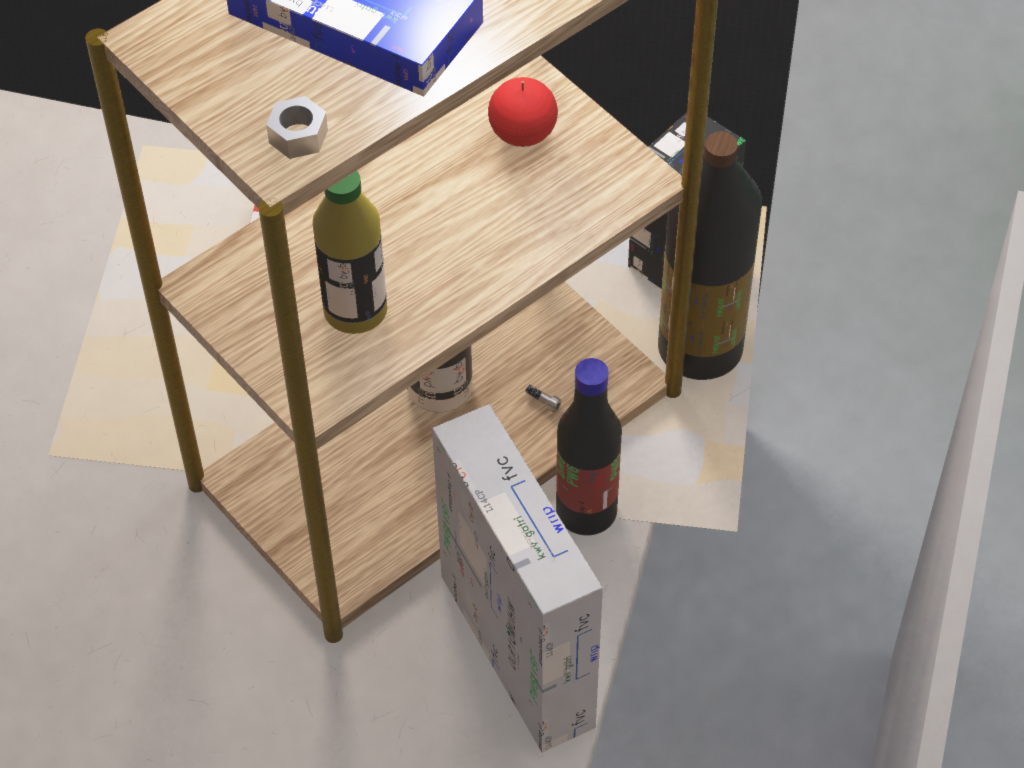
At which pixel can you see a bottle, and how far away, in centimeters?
(588,454), 206.7 centimeters

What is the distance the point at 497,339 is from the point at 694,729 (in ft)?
2.861

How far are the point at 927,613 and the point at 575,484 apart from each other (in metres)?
0.416

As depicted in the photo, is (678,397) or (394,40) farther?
(678,397)

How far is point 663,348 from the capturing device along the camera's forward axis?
7.502 feet

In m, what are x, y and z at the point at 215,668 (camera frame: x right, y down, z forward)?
(-0.277, 0.266, 2.101)

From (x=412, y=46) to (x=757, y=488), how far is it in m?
1.635

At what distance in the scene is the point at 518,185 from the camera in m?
2.017

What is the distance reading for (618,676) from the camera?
9.875 ft

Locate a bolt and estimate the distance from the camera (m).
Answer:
[544,398], 2.239 m

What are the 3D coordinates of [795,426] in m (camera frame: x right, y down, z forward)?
(0.408, 0.061, 3.242)

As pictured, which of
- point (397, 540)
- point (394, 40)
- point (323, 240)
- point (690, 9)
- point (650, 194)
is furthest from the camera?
point (690, 9)

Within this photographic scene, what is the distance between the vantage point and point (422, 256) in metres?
1.971

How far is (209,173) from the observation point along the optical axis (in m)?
2.452

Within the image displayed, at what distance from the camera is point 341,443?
2224 mm

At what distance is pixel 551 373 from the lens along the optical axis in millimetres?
2272

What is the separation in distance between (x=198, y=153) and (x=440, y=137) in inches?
19.82

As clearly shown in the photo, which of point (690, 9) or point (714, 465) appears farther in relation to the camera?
point (690, 9)

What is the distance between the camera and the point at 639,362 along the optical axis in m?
2.279
